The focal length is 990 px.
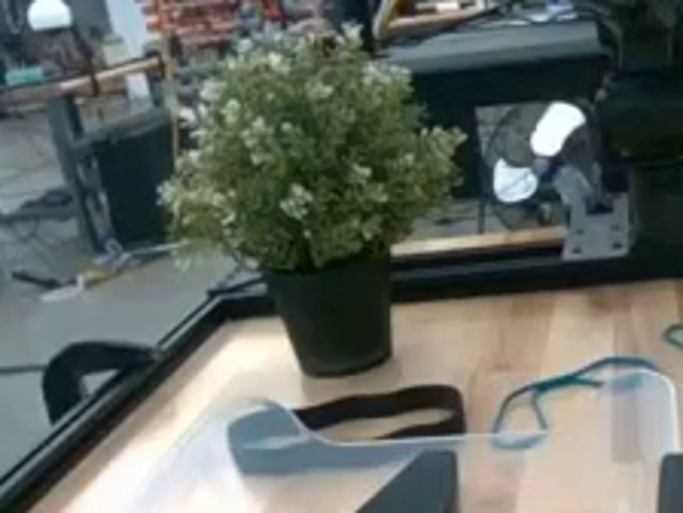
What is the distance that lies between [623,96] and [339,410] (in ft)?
1.085

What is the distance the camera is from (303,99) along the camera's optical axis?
549mm

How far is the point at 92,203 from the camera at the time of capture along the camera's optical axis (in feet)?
11.798

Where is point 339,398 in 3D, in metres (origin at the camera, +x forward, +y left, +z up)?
(0.440, 0.000, -0.063)

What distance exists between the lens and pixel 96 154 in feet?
11.427

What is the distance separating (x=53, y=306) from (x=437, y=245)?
8.497ft

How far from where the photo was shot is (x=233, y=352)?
0.536 metres

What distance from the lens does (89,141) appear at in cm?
352.9

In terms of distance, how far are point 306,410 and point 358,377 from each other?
4.4 centimetres

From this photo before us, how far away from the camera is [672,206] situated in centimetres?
58.2

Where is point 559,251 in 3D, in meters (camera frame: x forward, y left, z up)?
(0.566, -0.128, 0.003)

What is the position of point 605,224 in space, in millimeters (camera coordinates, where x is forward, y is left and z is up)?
(583, -160, 19)

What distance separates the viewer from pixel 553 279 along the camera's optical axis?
21.10 inches

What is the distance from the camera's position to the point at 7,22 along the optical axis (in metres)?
3.812

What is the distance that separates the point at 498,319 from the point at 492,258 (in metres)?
0.080

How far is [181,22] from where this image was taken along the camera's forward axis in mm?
3625
